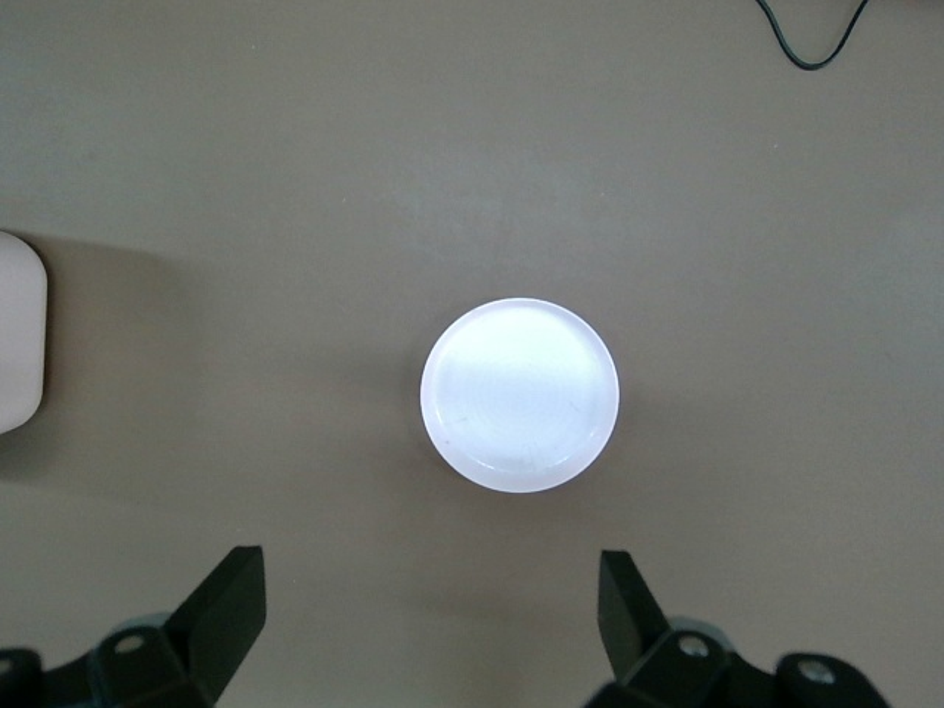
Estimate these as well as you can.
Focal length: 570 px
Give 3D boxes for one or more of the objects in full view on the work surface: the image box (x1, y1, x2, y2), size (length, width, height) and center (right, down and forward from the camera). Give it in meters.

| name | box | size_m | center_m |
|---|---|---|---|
| white round plate | [420, 298, 620, 493] | [0.181, 0.180, 0.015] | [0.044, 0.040, 0.543] |

